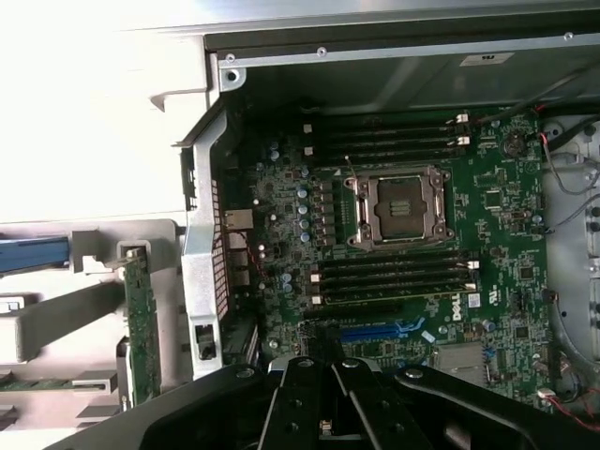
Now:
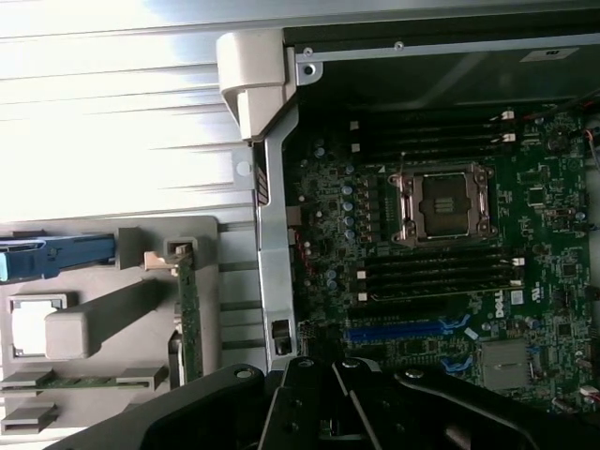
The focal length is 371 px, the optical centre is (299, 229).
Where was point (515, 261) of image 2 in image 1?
[469, 264]
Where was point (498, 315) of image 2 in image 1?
[455, 318]
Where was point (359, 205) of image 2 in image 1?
[315, 208]
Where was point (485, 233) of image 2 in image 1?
[441, 236]
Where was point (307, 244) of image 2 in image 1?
[261, 247]
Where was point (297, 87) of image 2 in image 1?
[220, 93]
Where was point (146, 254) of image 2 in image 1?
[85, 258]
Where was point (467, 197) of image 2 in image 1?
[423, 200]
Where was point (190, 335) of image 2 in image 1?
[140, 338]
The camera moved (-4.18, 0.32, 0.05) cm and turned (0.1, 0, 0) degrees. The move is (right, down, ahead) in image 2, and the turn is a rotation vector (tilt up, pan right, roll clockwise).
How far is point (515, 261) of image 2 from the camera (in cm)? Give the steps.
In image 1: (469, 264)
Lens distortion: small
Corrected for the turn = (469, 264) rotated by (-0.1, 0, 0) degrees = (469, 265)
Disparity in x = 469 − 515 = -46 px
Pixels from centre = 469 − 299 = 170 px
Depth = (focal length × move right − pixels from centre × move ahead) / disparity = (371 × (-4.18) − 170 × 0.05) / (-46) = (-1550.78 − 8.5) / (-46) = -1559.28 / (-46) = 33.9 cm
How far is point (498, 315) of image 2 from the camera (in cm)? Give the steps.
In image 1: (455, 318)
Lens distortion: small
Corrected for the turn = (455, 318) rotated by (-0.1, 0, 0) degrees = (455, 319)
Disparity in x = 455 − 498 = -43 px
Pixels from centre = 455 − 299 = 156 px
Depth = (focal length × move right − pixels from centre × move ahead) / disparity = (371 × (-4.18) − 156 × 0.05) / (-43) = (-1550.78 − 7.8) / (-43) = -1558.58 / (-43) = 36.2 cm
